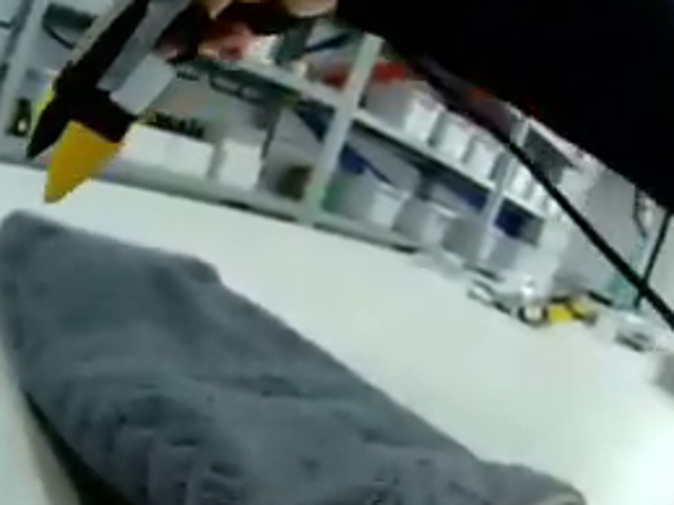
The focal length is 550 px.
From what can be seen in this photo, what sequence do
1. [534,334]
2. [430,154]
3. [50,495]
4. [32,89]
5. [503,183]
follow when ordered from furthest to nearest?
[503,183], [430,154], [32,89], [534,334], [50,495]

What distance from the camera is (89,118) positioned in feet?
0.959

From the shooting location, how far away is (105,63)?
28.4 centimetres

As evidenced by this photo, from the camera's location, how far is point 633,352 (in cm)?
134.9

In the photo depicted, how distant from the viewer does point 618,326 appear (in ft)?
4.790

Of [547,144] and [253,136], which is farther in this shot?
[547,144]

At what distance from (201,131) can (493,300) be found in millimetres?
2041

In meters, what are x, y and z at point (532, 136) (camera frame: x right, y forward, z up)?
(1.443, 3.931, 0.911)

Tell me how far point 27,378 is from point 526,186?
4.155 meters

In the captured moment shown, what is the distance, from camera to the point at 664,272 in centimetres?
501.7

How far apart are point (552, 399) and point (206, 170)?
2238mm

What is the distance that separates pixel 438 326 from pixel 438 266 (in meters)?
0.711

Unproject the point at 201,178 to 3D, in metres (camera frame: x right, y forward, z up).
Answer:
(-0.620, 2.495, 0.354)

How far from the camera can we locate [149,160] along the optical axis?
2.337 meters

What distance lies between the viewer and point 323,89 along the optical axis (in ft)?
8.107

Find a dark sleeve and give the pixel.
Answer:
(657,68)

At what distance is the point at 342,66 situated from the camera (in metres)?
3.083

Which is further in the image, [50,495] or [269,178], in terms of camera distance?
[269,178]
